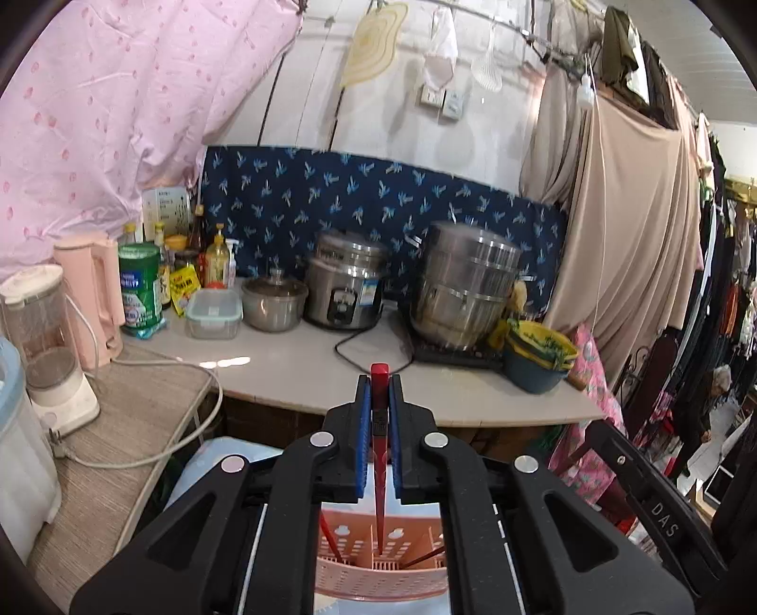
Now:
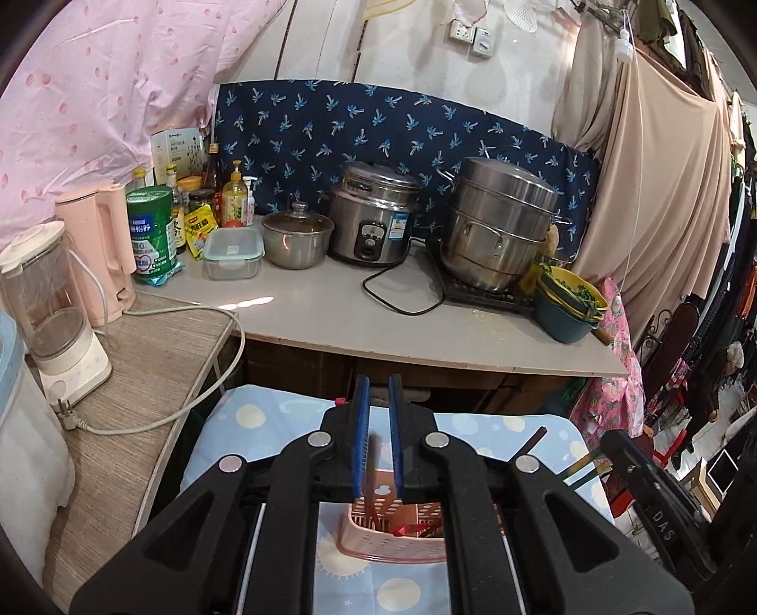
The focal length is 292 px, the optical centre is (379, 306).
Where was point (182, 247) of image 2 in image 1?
[167, 304]
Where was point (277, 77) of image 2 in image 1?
[260, 142]
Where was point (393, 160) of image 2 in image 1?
[365, 227]
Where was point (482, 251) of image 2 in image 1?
[448, 313]
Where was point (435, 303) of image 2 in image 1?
[404, 364]
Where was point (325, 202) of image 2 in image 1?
[301, 269]
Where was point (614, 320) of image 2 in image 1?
[588, 365]
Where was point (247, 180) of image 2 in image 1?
[229, 243]
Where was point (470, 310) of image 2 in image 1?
[439, 370]
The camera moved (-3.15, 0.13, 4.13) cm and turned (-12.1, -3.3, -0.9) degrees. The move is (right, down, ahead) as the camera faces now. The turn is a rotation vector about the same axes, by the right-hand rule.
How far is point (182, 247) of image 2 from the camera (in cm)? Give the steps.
Match in image 1: (167, 304)
Lens distortion: too large to triangulate
Estimated depth ≈ 66.9 cm
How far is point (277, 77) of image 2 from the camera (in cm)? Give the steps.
Match in image 1: (260, 142)
Lens distortion: too large to triangulate
Estimated depth ≈ 76.4 cm
